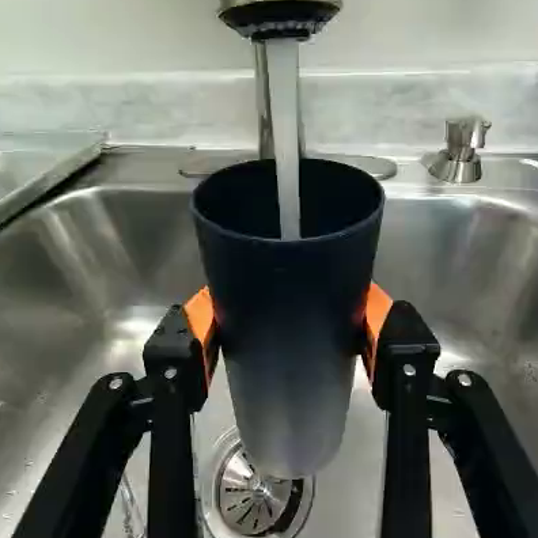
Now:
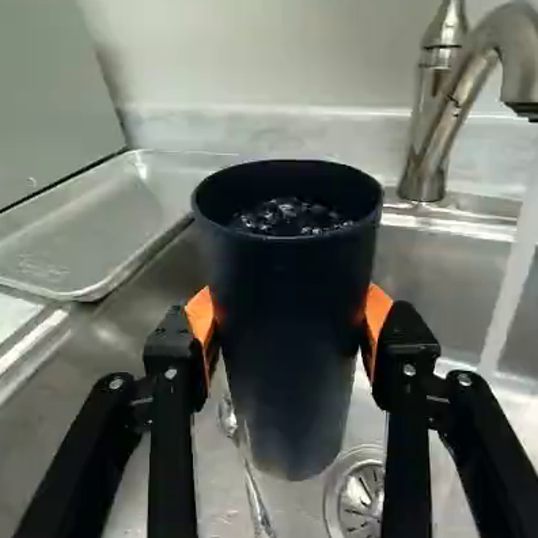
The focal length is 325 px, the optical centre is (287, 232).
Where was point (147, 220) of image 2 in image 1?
out of view
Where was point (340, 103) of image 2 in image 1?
[202, 68]
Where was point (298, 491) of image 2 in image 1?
hidden
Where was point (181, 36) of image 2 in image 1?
out of view
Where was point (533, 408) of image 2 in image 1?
hidden
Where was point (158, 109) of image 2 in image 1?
[1, 85]
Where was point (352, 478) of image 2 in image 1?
[235, 455]
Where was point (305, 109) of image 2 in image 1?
[164, 75]
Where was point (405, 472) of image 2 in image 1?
on the gripper
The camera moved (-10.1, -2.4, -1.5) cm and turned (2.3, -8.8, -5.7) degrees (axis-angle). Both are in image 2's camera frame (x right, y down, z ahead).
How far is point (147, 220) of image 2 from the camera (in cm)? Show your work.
Match in image 1: out of view, so can't triangulate
Depth ≈ 41.4 cm
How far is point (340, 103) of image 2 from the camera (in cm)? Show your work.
Match in image 1: (202, 68)
Lens distortion: small
With the camera's turn undone = (202, 68) rotated by (-2.3, 8.8, 5.7) degrees = (270, 83)
Parallax in x = 270 - 340 = -70 px
Pixels from centre = 270 - 287 = -17 px
Depth = (focal length × move right - pixels from centre × move ahead) / parallax = (325 × (-10.1) - (-17) × (-1.5)) / (-70) = (-3282.5 - 25.5) / (-70) = -3308 / (-70) = 47.3 cm
